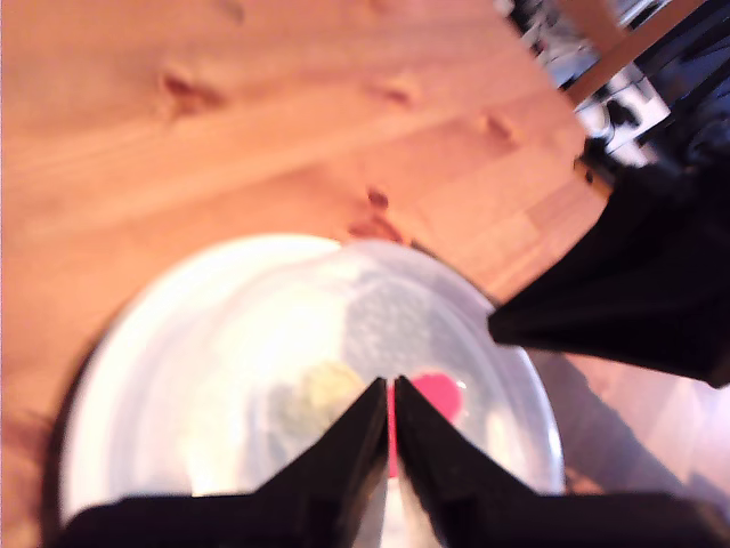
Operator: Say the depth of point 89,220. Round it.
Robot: 23 centimeters from the camera.
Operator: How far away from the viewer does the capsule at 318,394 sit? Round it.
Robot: 24 centimeters from the camera.
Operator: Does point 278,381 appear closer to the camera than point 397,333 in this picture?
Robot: yes
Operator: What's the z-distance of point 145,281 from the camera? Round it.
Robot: Its depth is about 23 centimeters.
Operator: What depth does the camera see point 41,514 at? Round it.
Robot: Its depth is about 17 centimeters.
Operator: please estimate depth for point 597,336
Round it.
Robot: 20 centimeters, roughly.
